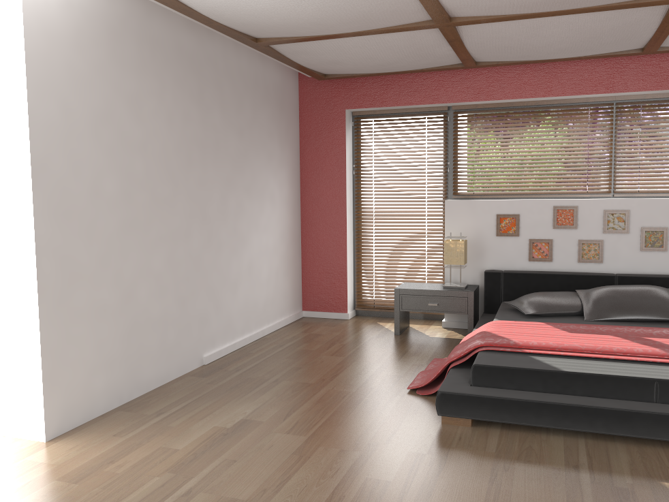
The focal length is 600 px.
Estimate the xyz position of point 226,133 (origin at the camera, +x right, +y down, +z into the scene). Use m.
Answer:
(-0.85, -0.93, 4.78)

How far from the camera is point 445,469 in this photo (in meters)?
2.76

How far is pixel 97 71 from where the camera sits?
135 inches

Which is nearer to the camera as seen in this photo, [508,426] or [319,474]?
[319,474]

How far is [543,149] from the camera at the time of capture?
218 inches

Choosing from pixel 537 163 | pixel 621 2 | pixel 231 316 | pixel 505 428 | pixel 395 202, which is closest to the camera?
pixel 505 428

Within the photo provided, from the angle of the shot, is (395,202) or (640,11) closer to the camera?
(640,11)

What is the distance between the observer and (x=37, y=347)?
3.09 m

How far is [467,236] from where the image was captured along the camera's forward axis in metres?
5.56

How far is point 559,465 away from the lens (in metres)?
2.78

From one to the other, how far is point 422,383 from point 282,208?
2551 millimetres

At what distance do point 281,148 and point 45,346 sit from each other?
124 inches

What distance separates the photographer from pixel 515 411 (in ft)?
10.3

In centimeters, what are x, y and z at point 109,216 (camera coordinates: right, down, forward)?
(-132, -20, 354)

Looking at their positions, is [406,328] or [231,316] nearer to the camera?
[231,316]

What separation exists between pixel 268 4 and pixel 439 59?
199 centimetres

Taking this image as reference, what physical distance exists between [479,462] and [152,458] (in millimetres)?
1554

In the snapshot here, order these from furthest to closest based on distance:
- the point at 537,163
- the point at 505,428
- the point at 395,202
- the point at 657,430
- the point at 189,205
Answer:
1. the point at 395,202
2. the point at 537,163
3. the point at 189,205
4. the point at 505,428
5. the point at 657,430

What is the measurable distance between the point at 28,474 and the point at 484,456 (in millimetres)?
2115

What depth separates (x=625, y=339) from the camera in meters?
3.66

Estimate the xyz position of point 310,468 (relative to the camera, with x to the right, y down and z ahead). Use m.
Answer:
(-0.11, 1.00, 2.78)

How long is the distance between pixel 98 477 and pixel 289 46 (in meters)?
3.22

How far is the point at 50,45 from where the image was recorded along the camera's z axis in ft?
10.2
